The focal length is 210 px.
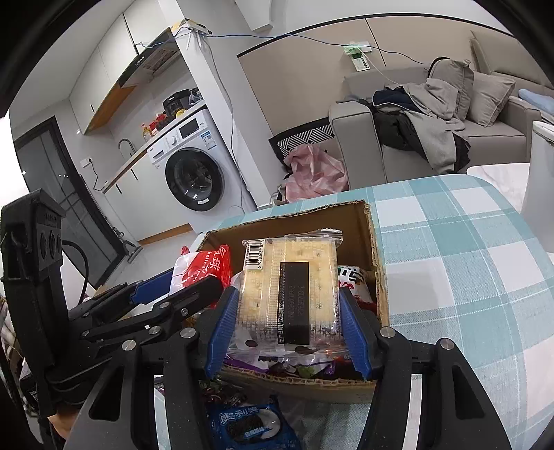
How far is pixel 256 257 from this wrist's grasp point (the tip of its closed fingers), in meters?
0.034

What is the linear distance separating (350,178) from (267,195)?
2.301 feet

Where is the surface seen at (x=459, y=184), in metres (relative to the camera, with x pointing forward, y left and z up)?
(0.335, -0.374, 0.120)

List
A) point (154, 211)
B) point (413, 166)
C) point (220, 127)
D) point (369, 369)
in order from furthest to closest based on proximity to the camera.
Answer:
point (154, 211)
point (220, 127)
point (413, 166)
point (369, 369)

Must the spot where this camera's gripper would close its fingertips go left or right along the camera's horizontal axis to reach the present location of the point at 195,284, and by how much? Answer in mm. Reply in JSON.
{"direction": "left", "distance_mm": 61}

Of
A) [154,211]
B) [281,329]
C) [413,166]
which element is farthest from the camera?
[154,211]

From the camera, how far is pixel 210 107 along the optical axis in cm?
123.3

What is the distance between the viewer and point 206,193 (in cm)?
159.3

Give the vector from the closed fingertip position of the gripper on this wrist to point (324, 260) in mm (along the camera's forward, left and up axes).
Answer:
(3, -22, 24)

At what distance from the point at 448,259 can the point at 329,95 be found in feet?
6.130

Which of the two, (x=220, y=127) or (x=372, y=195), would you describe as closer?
(x=372, y=195)

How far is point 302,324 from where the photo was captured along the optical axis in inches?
4.15

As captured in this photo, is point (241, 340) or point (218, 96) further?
point (218, 96)

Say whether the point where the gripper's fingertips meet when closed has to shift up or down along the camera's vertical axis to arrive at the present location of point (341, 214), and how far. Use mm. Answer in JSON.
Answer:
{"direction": "up", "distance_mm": 66}

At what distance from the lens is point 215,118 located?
1.283 meters

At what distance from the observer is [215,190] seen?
1.536 m

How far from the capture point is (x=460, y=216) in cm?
27.8

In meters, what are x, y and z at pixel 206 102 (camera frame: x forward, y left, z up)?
(1.213, 0.573, 0.982)

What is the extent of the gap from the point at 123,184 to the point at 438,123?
2827 millimetres

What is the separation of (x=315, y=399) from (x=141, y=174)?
224.3 centimetres

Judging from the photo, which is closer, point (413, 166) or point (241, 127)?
point (413, 166)

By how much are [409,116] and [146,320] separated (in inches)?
49.89

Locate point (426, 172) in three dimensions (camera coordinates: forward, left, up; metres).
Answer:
(1.041, -0.852, 0.412)

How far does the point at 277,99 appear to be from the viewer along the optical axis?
64.77 inches

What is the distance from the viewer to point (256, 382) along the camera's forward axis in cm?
13.1

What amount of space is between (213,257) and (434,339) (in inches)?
9.36

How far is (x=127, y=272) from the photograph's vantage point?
2054mm
